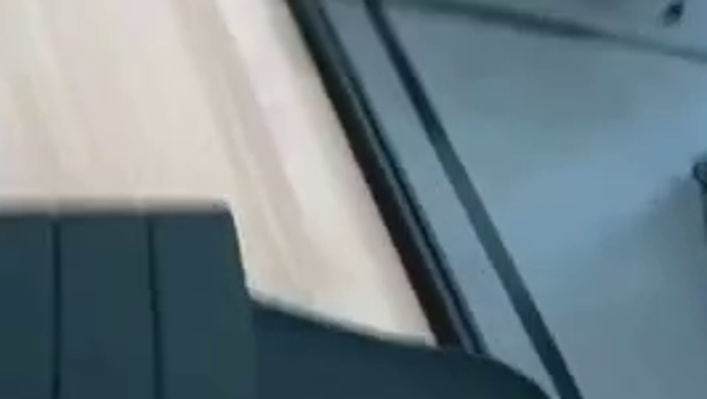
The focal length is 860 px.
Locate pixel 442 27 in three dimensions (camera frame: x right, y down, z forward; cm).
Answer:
(22.4, -45.2, 244.3)

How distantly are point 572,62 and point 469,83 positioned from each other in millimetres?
488

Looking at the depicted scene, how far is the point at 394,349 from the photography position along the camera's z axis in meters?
0.27

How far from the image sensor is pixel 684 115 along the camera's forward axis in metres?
2.82

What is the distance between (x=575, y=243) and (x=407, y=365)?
1933 mm

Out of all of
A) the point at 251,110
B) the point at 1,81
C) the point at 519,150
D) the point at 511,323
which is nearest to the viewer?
the point at 1,81

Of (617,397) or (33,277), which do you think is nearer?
(33,277)

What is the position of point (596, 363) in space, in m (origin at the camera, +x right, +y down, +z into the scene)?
(0.514, 0.357, 1.917)

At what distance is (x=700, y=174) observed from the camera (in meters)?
2.59

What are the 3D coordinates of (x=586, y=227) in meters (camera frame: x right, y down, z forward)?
(0.550, 0.076, 2.197)

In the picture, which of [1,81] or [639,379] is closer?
[1,81]

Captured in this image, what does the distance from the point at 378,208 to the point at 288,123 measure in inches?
3.29

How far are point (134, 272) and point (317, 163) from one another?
365mm

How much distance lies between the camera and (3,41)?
312mm

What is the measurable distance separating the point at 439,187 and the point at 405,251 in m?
1.46

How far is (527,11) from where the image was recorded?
8.974 ft

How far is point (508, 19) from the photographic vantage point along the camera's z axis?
264.8cm

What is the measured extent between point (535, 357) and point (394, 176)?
1335 mm

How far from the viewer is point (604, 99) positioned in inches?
103.89

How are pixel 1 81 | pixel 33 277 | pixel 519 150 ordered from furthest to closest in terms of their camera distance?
pixel 519 150
pixel 1 81
pixel 33 277

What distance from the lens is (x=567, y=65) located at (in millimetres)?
2658

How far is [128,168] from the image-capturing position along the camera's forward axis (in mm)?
302
